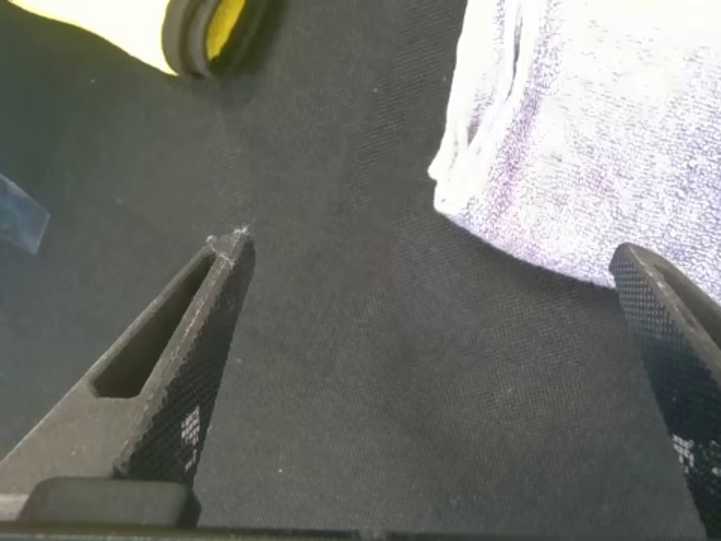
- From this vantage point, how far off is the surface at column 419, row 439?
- About 23.1 cm.
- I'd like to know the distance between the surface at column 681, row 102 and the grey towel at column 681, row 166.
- About 2.2 cm.
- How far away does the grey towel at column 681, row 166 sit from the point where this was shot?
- About 16.0 cm.
